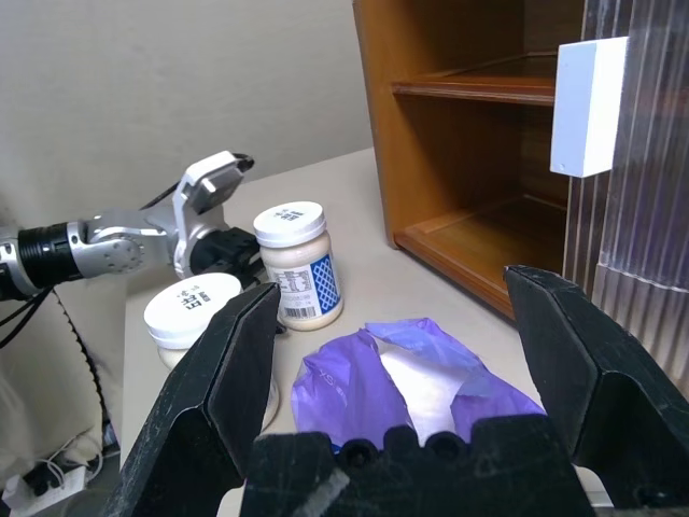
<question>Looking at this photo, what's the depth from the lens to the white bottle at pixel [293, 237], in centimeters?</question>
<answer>Around 29.5cm.</answer>
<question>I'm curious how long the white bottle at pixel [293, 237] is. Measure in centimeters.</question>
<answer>Probably 9.8cm.</answer>
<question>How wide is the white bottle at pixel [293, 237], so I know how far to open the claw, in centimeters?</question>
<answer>Close to 4.9cm.</answer>
